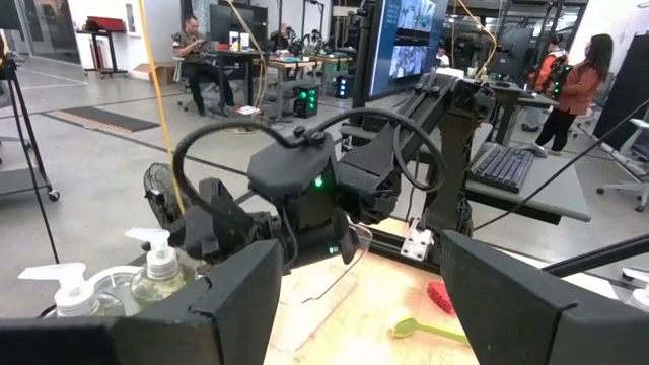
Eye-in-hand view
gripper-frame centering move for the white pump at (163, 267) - left: 177mm; down: 136mm
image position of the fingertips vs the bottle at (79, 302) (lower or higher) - higher
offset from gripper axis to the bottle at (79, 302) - left: 219mm; down: 131mm
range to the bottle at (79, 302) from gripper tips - 285mm
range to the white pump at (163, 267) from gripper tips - 291mm
